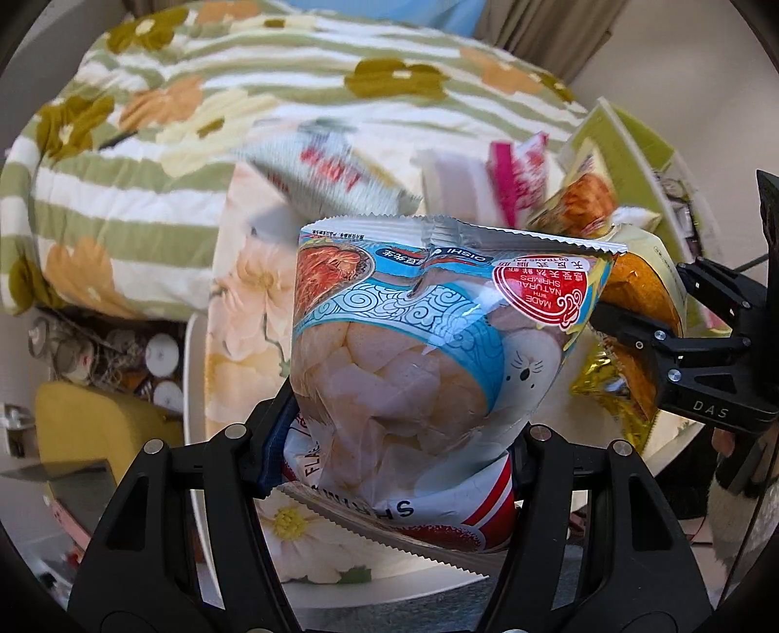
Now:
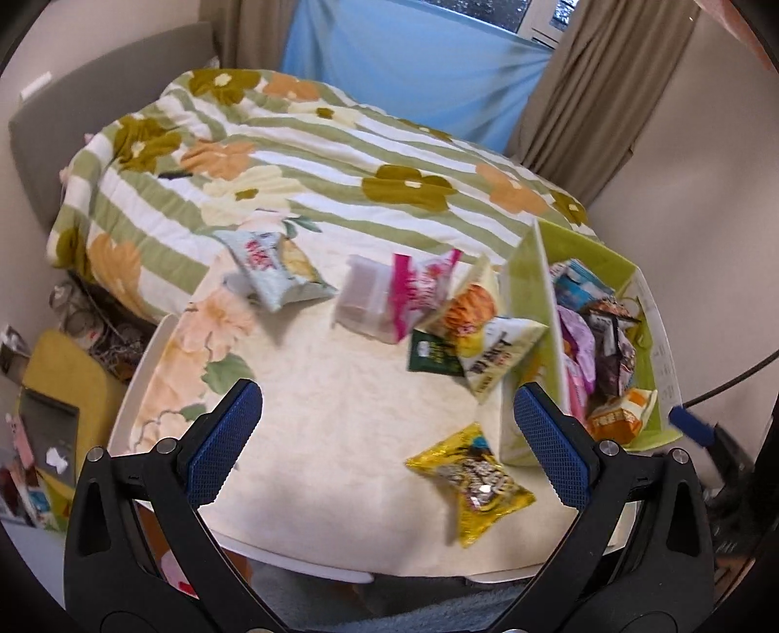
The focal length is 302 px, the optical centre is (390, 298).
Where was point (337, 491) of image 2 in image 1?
hidden
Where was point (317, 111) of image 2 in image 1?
[264, 24]
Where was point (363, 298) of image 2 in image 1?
[469, 202]
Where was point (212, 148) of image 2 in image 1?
[152, 96]
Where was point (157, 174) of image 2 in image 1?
[96, 148]
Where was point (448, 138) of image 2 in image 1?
[414, 27]
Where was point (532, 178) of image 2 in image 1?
[511, 59]
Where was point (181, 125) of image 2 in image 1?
[109, 87]
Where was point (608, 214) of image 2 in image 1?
[593, 92]
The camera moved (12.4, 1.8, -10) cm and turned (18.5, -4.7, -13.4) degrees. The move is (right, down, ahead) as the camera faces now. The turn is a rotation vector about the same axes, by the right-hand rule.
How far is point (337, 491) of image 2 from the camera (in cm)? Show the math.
Match in image 1: hidden, so can't triangulate
Depth by eye ≈ 24.5 cm
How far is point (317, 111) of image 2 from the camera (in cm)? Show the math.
Match in image 1: (264, 24)
Lens distortion: too large to triangulate
Depth by eye ≈ 92.9 cm
